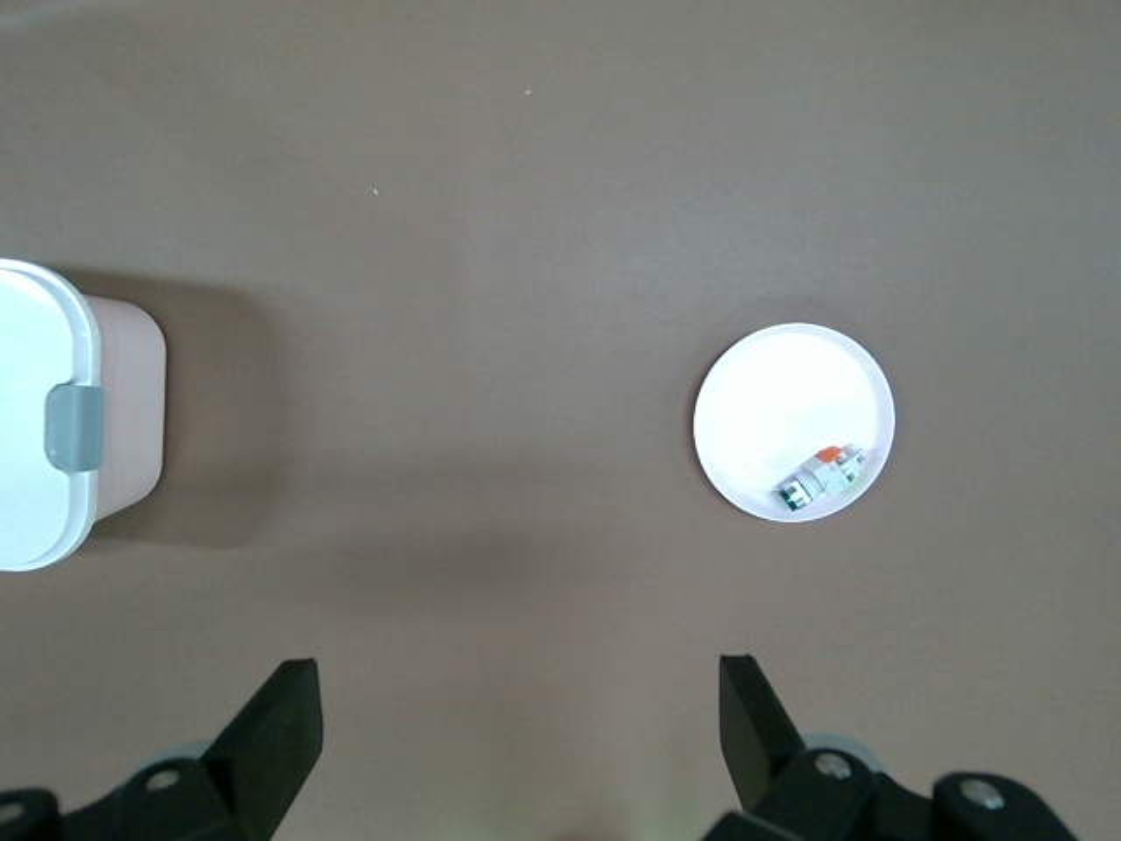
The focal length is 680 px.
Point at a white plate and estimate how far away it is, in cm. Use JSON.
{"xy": [771, 414], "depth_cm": 63.5}
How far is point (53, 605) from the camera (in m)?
0.69
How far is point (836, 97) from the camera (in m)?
0.61
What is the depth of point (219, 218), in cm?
63.6
